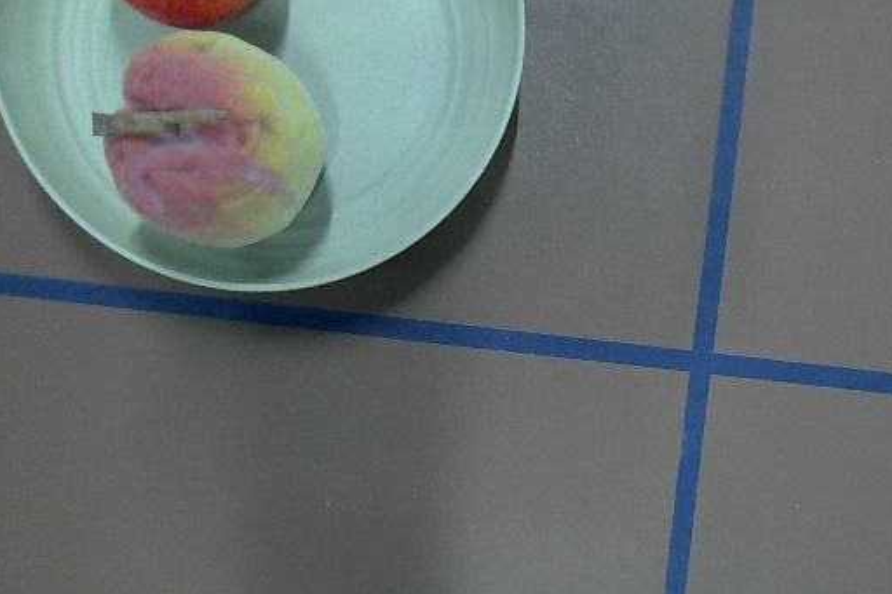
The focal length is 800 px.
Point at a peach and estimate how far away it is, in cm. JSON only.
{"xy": [223, 180], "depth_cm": 29.9}
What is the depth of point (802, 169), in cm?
38.7
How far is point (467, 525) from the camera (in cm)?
38.3
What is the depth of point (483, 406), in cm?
38.2
